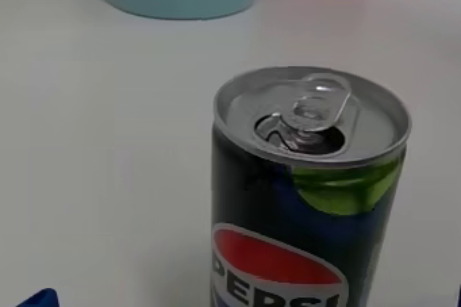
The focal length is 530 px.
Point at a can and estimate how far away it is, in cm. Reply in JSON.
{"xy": [303, 188], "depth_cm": 12.5}
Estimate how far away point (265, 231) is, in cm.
13.5
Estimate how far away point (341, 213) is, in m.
0.129
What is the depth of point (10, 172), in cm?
28.0
